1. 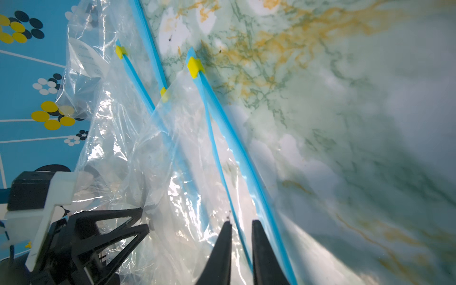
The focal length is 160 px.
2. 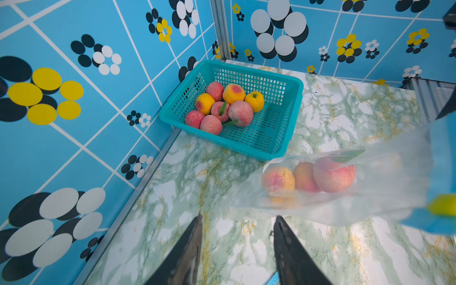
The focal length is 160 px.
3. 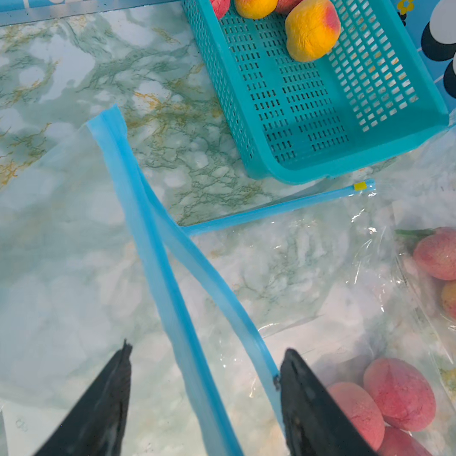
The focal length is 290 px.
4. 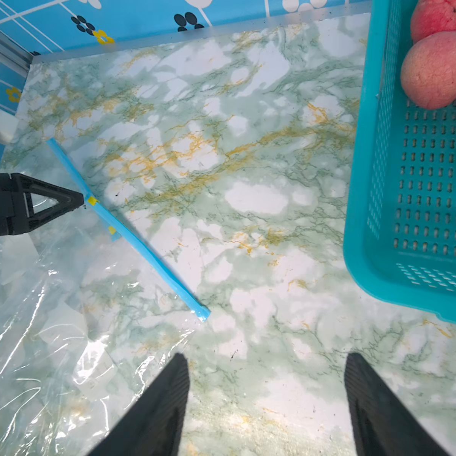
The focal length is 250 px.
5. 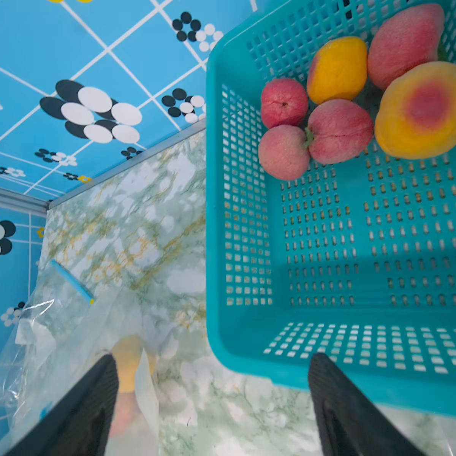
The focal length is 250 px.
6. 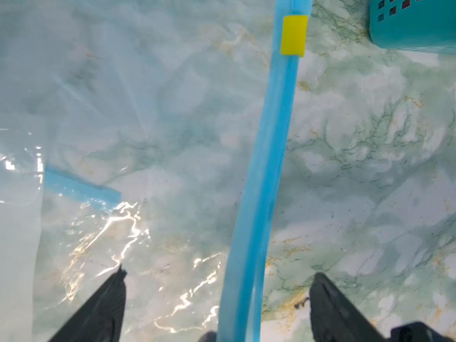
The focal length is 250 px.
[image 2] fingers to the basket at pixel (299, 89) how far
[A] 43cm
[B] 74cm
[A] 43cm
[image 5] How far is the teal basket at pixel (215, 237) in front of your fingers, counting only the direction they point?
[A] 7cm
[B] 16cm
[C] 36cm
[B] 16cm
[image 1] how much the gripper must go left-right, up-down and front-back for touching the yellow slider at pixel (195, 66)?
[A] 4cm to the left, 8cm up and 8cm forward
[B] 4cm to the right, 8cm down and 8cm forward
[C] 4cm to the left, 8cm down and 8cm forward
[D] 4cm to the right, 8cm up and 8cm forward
[A] 4cm to the left, 8cm up and 8cm forward
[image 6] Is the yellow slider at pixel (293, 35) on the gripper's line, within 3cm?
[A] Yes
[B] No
[B] No
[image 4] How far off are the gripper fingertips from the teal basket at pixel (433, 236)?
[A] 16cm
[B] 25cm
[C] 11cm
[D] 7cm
[B] 25cm
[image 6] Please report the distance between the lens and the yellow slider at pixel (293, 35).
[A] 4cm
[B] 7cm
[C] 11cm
[C] 11cm
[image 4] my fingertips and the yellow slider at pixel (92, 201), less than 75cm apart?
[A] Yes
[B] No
[A] Yes
